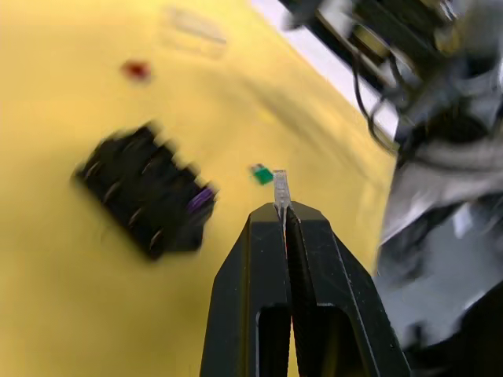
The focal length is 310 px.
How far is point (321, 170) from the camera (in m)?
0.315
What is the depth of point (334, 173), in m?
0.326
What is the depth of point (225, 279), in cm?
6.5
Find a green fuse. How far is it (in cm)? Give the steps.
Position in the image: (261, 172)
Edges: (256, 165), (268, 181)
Size in the image = √((268 - 256)² + (181 - 165)²) = 20 px
True size ≈ 1.7 cm
Distance = focal length · true size / size in the image = 310 · 1.7 / 20 = 26.4 cm
